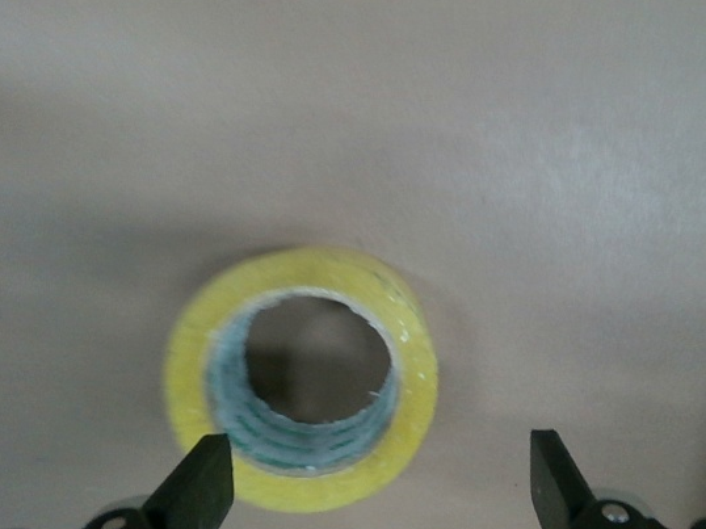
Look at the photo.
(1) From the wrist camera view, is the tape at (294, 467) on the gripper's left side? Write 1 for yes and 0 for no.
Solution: 1
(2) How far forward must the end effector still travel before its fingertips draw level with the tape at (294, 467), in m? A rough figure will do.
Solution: About 0.05 m.
